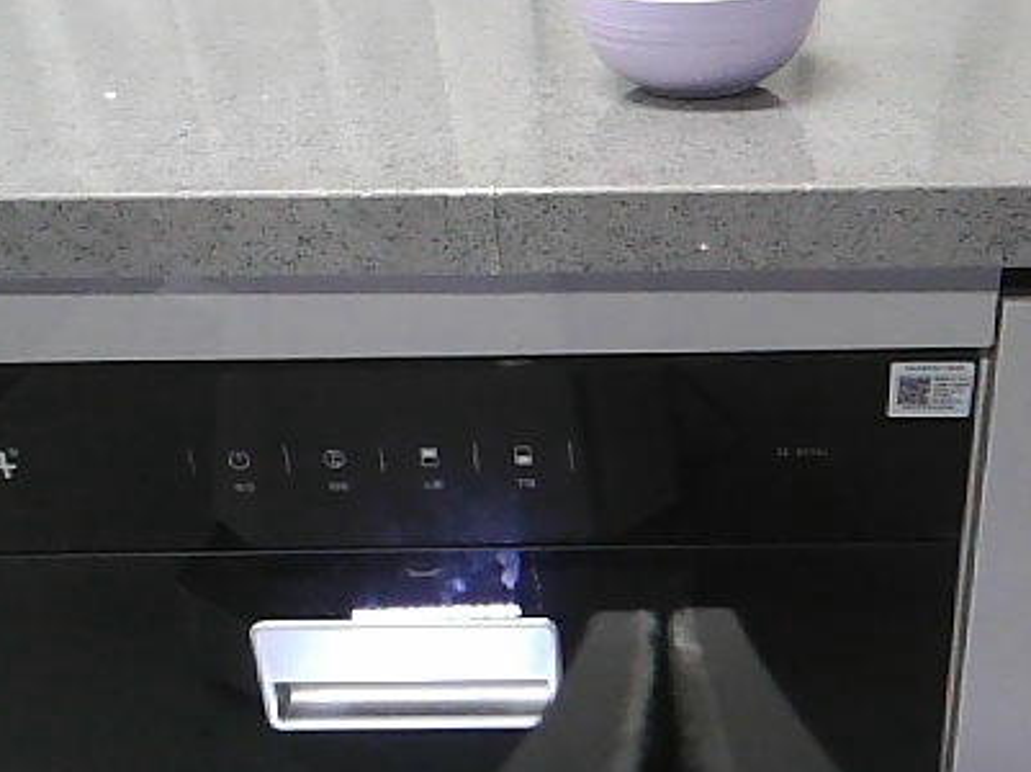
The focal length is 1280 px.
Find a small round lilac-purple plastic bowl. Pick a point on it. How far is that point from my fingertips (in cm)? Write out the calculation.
Where the fingertips would meet: pixel (664, 709), depth ≈ 12.0 cm
Small round lilac-purple plastic bowl: pixel (682, 21), depth ≈ 62.3 cm
Forward = object depth - fingertip depth = 62.3 - 12.0 = 50.3 cm
Right of the fingertips ≈ 0.9 cm
Down from the fingertips ≈ -21.0 cm
Straight-line distance = √(forward² + right² + down²) = √(50.3² + 0.9² + (-21.0)²) = 54.5 cm
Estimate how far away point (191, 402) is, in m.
0.632
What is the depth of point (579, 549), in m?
0.669
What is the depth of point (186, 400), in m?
0.631
